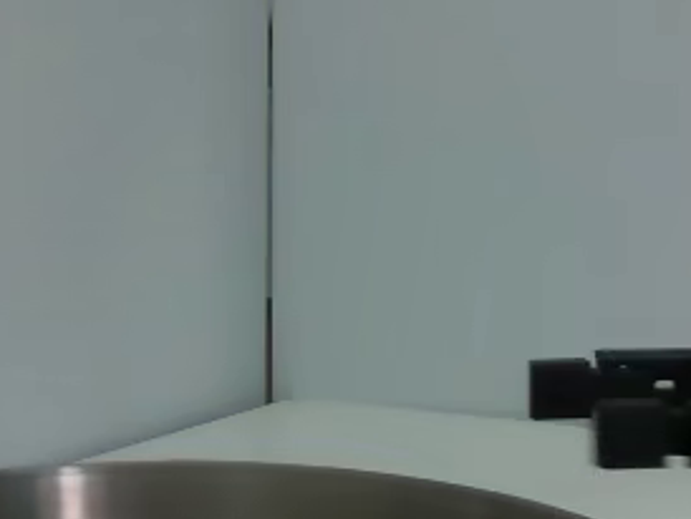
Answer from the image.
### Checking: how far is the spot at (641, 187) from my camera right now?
33.8 inches

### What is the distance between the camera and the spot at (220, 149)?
36.1 inches

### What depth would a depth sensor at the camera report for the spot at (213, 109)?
35.7 inches

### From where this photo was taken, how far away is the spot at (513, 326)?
35.4 inches

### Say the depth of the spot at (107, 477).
15.0 inches

